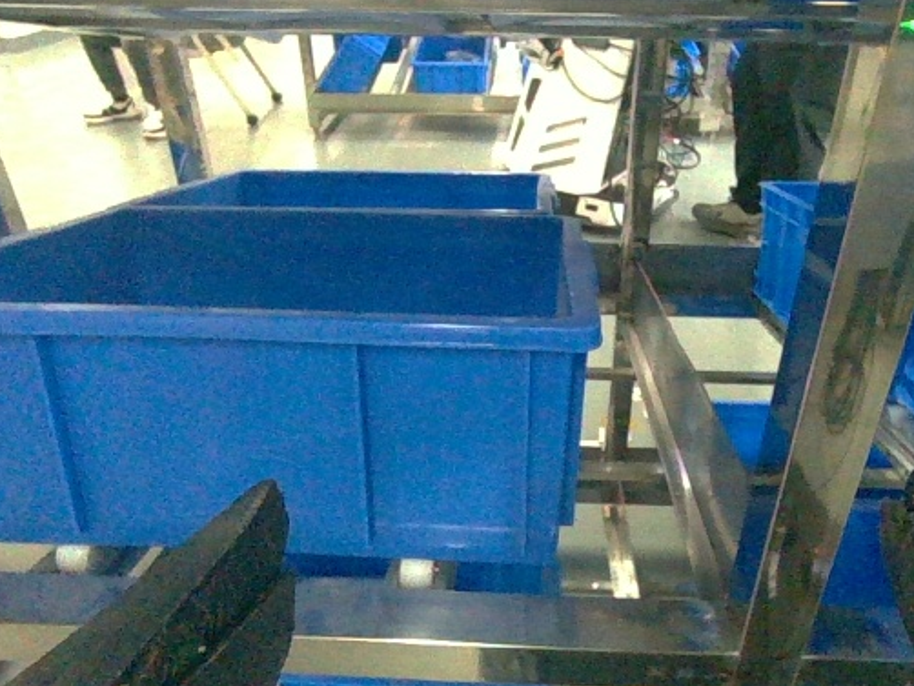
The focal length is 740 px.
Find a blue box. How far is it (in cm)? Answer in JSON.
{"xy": [454, 191], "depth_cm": 101.5}
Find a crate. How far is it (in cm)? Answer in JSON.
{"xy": [142, 361], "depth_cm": 42.9}
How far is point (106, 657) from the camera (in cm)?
6.7
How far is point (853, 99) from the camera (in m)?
0.283
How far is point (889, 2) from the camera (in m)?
0.256
